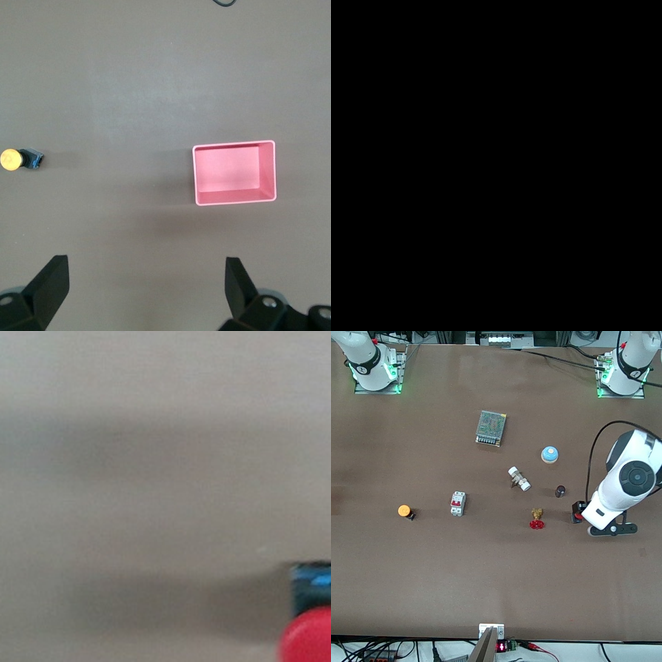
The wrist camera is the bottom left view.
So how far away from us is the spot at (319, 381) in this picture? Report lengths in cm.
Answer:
I'd say 27.8 cm.
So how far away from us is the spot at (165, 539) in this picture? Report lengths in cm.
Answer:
I'd say 30.9 cm.
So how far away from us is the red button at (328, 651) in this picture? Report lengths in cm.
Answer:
I'd say 22.4 cm.
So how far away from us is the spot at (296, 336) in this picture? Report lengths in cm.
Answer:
I'd say 27.6 cm.
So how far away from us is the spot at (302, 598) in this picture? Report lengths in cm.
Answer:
I'd say 25.9 cm.
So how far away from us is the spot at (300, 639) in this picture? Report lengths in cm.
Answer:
I'd say 22.5 cm.
